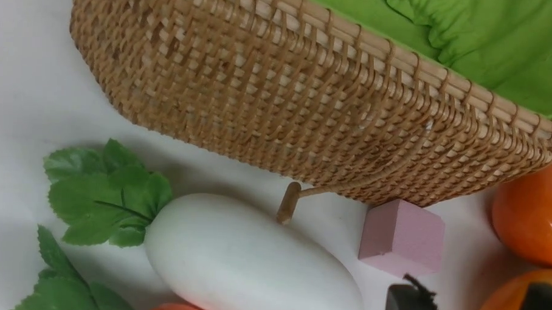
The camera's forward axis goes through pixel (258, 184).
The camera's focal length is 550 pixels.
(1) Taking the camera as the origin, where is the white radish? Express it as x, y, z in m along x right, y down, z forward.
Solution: (-0.011, 0.038, 0.262)
